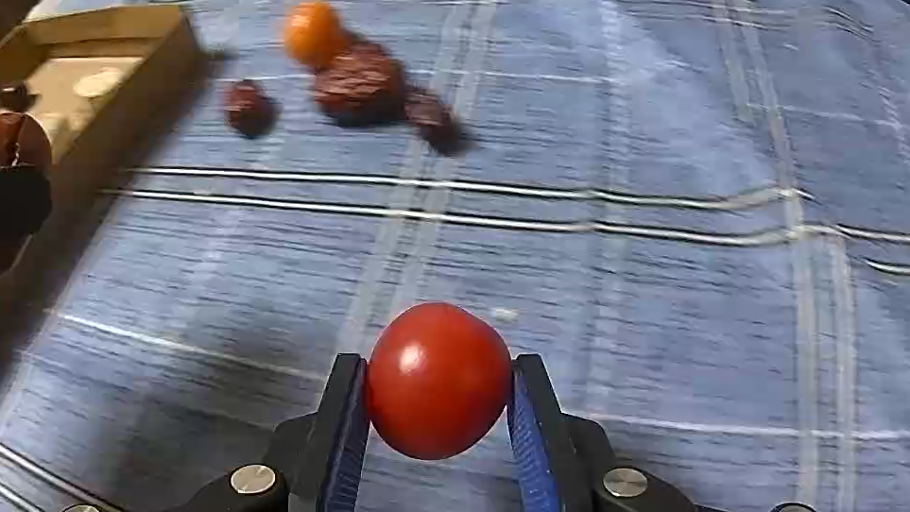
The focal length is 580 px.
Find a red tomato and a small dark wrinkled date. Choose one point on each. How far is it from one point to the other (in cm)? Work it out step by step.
Red tomato: pixel (437, 367), depth ≈ 10.8 cm
Small dark wrinkled date: pixel (248, 108), depth ≈ 26.0 cm
Offset across the image ≈ 11.8 cm
Depth offset = 26.0 - 10.8 = 15.2 cm
Total distance = √(offset across the image² + depth offset²) = √(11.8² + 15.2²) = 19.2 cm
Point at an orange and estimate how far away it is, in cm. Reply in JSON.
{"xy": [312, 31], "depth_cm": 26.9}
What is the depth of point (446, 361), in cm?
10.9
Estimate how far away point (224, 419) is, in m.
0.18
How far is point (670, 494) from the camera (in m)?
0.08
